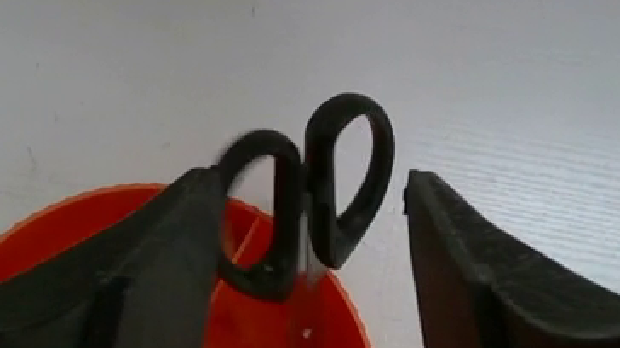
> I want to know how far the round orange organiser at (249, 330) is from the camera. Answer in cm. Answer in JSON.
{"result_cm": 23.1}
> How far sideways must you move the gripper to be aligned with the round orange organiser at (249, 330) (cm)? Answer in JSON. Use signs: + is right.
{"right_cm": -2.5}
